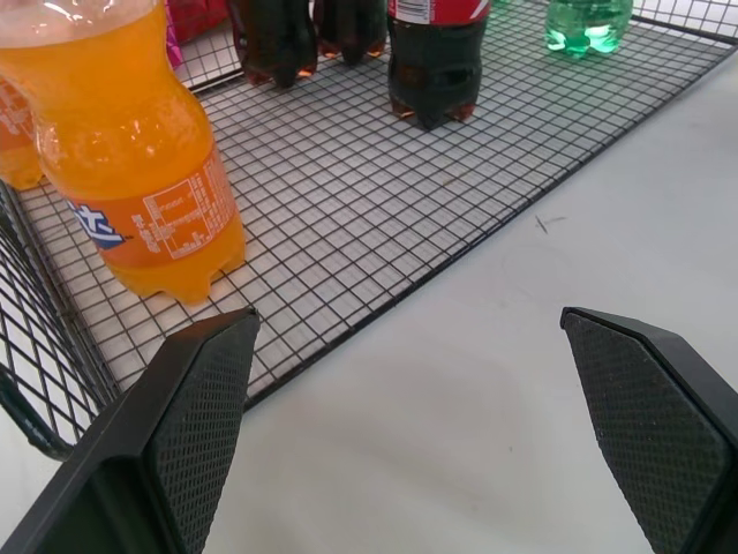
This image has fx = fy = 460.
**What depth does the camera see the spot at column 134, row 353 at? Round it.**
About 20 centimetres.

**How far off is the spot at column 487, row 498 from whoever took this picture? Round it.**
Estimated at 15 centimetres.

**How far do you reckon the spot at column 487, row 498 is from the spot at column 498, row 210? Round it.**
Looks like 15 centimetres.

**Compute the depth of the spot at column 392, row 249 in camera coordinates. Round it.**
I'd say 23 centimetres.

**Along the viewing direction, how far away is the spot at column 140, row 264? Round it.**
Maybe 19 centimetres.

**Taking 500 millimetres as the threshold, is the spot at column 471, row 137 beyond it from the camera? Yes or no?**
No.

